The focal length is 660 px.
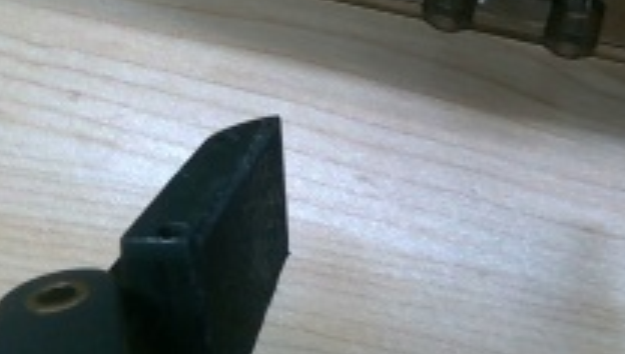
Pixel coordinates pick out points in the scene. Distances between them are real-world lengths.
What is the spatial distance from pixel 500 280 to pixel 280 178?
0.056m

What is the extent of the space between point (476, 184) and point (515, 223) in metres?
0.011

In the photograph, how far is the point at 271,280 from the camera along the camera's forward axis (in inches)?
3.74

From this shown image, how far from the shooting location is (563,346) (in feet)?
0.406

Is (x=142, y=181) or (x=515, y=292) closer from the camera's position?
(x=515, y=292)

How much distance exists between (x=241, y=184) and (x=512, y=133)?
0.075 m

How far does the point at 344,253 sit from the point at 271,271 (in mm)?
44

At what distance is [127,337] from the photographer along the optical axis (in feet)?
0.215

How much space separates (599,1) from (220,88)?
0.084m

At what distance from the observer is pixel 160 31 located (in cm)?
15.9

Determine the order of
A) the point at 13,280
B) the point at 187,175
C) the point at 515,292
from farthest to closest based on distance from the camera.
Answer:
the point at 13,280 > the point at 515,292 > the point at 187,175

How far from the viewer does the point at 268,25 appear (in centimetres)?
15.5

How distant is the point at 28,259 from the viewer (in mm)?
150

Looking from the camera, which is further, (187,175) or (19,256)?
(19,256)

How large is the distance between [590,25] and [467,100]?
0.032 m

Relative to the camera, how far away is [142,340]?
7.4 centimetres

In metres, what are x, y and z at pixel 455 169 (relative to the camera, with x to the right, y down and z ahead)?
(0.031, -0.002, 0.137)

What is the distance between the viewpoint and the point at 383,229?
5.38 inches

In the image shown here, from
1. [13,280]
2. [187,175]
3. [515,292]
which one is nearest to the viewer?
[187,175]

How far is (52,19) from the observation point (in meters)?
0.166

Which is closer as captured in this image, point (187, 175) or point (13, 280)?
point (187, 175)

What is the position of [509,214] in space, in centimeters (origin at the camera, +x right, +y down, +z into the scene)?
(4.1, 0.8, 13.2)

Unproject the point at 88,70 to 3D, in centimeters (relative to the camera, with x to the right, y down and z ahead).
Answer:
(-5.1, -2.5, 16.0)
